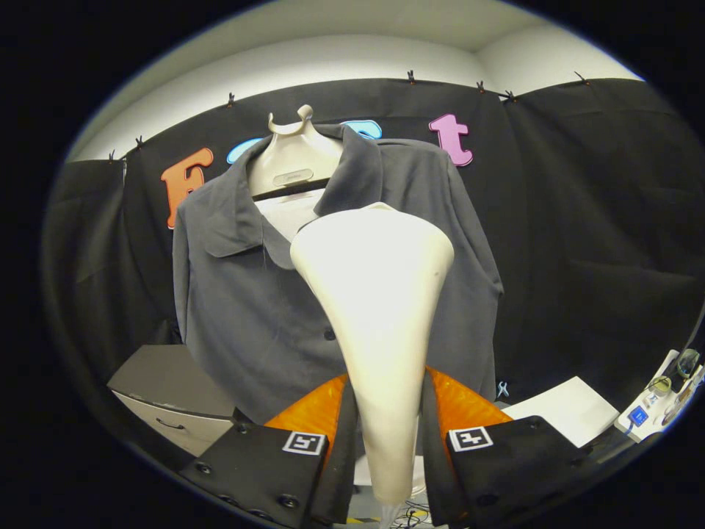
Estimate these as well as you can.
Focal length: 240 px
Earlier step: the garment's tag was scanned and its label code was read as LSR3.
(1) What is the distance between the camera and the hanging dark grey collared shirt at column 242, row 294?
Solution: ~27.5cm
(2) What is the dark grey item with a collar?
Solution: A button-up shirt
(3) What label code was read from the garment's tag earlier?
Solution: The label code read from the garment's tag was LSR3.
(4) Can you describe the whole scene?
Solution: A gripper with orange and black fingers holds a cream, cone-shaped tool in front of a dark grey garment on a hanger. Black curtains with colourful letters hang behind it. A cabinet stands to the left, and a white surface and small items are to the right.
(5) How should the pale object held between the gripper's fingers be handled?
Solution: Keep a firm grip on its narrow part and avoid knocking its wide head against anything.
